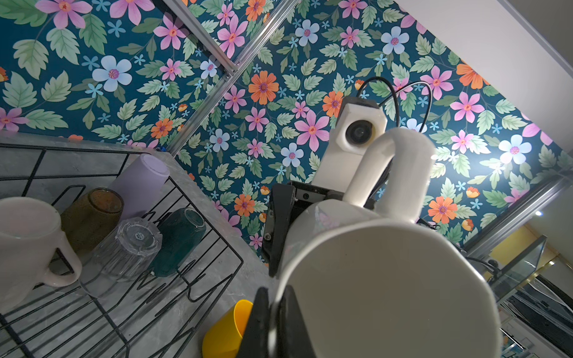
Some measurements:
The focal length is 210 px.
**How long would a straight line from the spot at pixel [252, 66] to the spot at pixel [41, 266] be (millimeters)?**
793

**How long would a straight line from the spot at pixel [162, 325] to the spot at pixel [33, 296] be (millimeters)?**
179

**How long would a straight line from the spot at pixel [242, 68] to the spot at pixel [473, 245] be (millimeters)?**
999

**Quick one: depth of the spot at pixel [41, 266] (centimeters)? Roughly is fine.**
22

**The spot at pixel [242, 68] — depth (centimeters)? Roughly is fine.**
81

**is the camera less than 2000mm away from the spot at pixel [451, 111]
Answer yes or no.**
Yes

